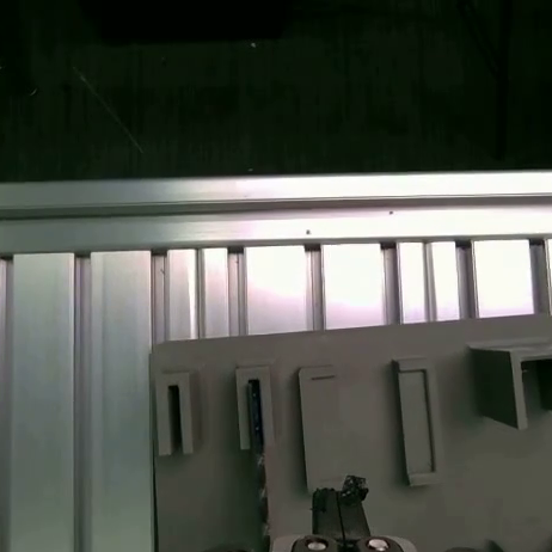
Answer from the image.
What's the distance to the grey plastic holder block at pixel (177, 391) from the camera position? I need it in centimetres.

21.6 cm

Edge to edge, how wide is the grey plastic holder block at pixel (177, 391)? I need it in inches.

0.7 in

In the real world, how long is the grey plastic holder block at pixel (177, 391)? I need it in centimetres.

3.5 cm

